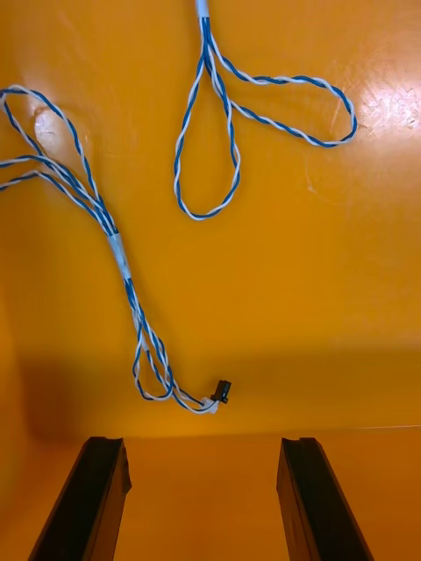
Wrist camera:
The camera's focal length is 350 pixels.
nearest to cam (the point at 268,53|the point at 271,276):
the point at 268,53
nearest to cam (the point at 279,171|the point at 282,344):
the point at 279,171
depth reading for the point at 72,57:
0.13 m
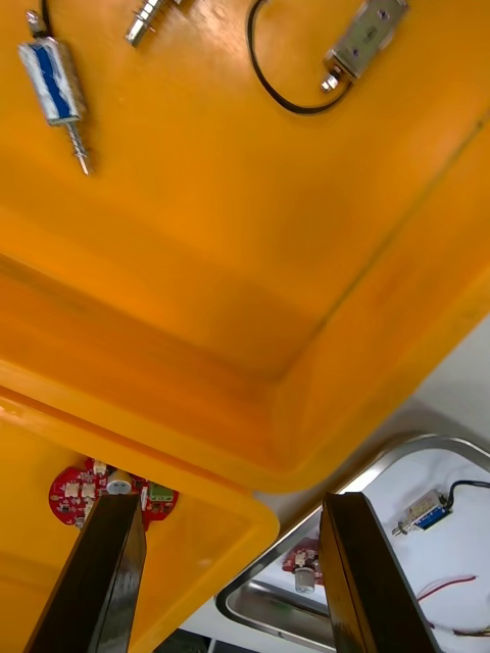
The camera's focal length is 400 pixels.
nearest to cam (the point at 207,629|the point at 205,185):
the point at 205,185
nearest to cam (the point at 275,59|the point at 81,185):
the point at 275,59
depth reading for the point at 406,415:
0.27 m
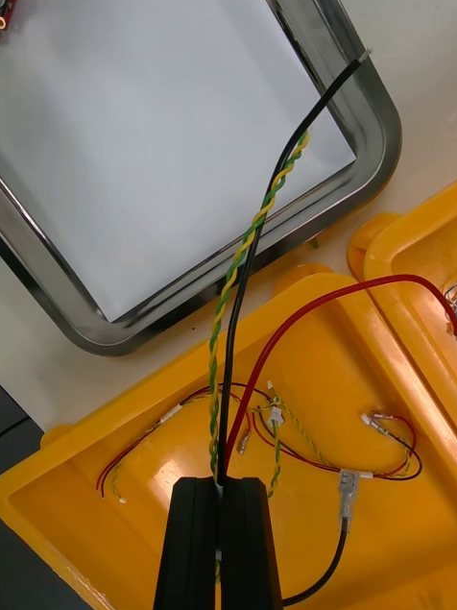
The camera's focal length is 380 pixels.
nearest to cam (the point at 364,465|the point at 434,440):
the point at 434,440
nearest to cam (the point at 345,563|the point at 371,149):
the point at 371,149
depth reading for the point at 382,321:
0.22 m
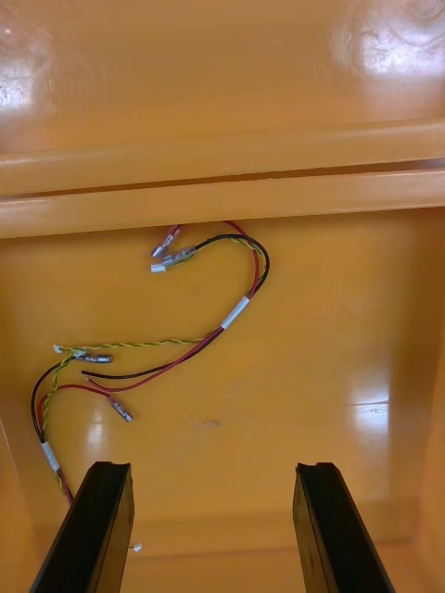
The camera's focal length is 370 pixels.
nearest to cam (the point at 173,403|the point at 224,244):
the point at 224,244
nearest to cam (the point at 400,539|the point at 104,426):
the point at 104,426
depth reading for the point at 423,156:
0.14 m
